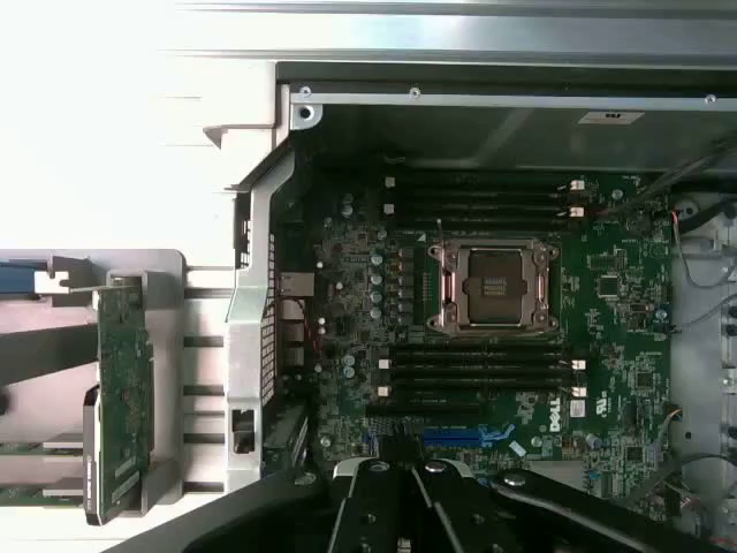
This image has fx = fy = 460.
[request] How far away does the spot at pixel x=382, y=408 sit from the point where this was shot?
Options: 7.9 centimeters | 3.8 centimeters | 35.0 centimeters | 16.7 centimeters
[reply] 35.0 centimeters
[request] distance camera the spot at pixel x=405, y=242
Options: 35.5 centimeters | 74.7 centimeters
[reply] 35.5 centimeters
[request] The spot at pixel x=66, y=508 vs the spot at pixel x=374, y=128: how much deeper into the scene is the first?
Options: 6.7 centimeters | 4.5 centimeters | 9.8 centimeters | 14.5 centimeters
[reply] 9.8 centimeters
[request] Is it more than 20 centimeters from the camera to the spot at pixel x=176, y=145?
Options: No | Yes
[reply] Yes
